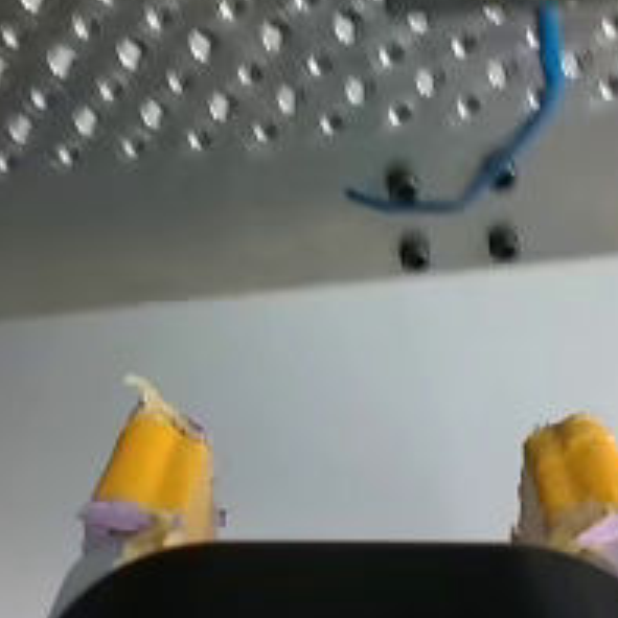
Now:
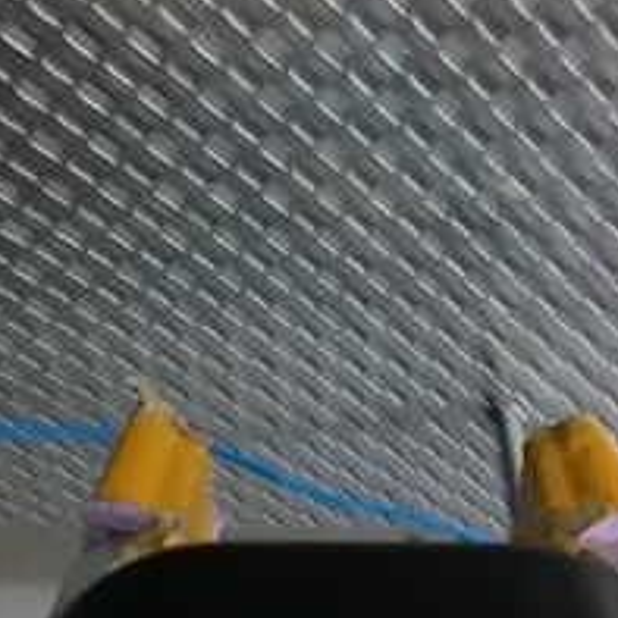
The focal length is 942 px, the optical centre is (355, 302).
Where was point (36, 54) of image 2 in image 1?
out of view
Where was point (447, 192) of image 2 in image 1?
out of view
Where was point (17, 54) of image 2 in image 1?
out of view
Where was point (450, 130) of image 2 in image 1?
out of view
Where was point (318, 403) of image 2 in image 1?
out of view
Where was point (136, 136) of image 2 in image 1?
out of view
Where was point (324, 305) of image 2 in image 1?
out of view
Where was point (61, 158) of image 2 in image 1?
out of view
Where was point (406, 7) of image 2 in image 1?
out of view
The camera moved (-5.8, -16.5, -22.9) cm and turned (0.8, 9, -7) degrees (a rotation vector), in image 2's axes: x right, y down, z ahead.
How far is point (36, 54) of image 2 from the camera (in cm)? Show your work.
In image 1: out of view, so can't triangulate
Depth by eye ≈ 30.8 cm
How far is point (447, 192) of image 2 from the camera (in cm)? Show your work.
In image 1: out of view, so can't triangulate
Depth by eye ≈ 35.1 cm
